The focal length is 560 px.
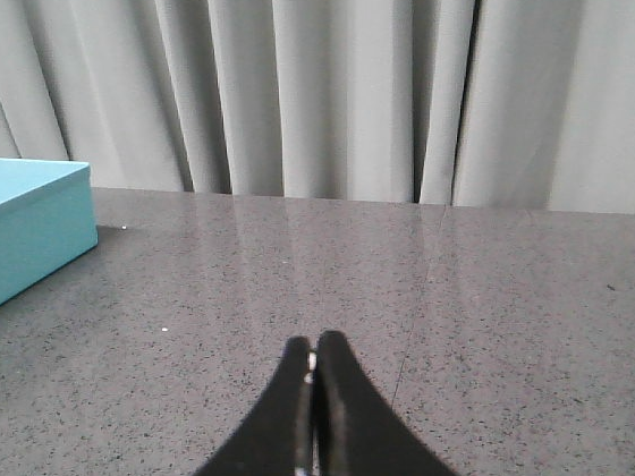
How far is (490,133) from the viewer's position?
685 mm

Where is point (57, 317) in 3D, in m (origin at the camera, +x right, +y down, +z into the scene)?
(-0.247, 0.076, 0.534)

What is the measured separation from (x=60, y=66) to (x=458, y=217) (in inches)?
24.87

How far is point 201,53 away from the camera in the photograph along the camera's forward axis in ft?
2.58

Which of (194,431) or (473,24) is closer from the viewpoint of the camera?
(194,431)

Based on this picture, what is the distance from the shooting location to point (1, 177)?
70.1 centimetres

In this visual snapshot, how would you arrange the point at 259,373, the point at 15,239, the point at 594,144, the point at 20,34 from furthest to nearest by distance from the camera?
the point at 20,34, the point at 594,144, the point at 15,239, the point at 259,373

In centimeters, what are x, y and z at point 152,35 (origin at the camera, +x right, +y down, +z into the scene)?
(-23.3, -28.6, 78.6)

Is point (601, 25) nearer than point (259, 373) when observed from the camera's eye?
No

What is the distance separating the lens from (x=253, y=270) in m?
0.60

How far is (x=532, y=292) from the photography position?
0.53m

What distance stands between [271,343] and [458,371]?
0.15 metres

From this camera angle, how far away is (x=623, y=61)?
623mm

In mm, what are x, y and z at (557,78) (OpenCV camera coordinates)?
(284, -189, 663)

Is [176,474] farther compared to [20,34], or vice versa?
[20,34]

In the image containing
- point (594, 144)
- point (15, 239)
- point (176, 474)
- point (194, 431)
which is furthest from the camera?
point (594, 144)

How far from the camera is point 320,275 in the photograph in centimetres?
57.9

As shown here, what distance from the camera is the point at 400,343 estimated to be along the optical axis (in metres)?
0.47

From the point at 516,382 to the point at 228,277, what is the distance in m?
0.30

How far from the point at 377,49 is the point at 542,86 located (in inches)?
7.97

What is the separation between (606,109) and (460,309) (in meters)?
0.33

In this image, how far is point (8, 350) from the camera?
490mm

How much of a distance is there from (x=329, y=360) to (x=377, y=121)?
2.128ft
